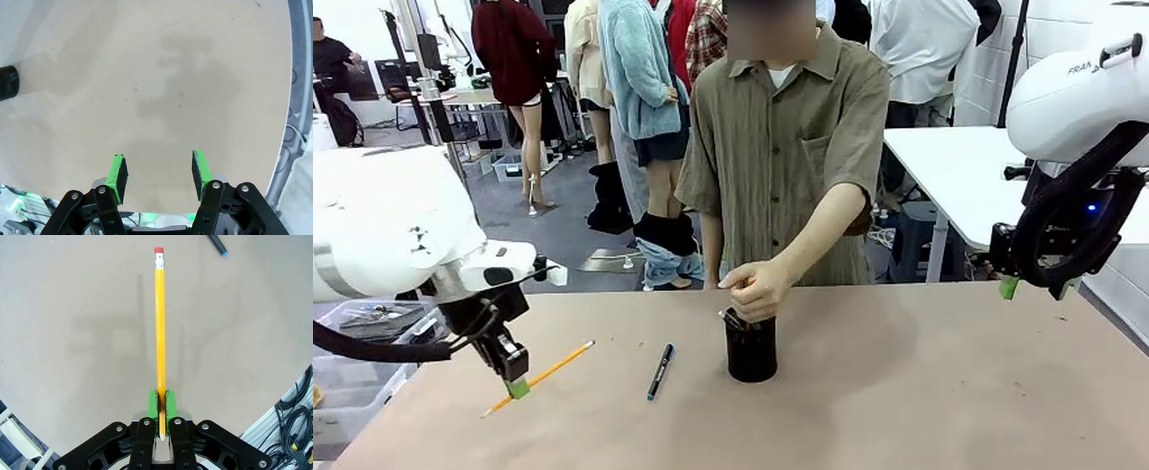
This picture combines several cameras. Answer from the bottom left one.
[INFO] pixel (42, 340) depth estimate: 20.3 centimeters
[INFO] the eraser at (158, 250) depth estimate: 11.3 centimeters
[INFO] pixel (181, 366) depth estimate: 22.7 centimeters
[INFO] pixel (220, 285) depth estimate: 20.1 centimeters
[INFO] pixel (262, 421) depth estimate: 44.2 centimeters
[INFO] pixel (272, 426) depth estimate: 45.7 centimeters
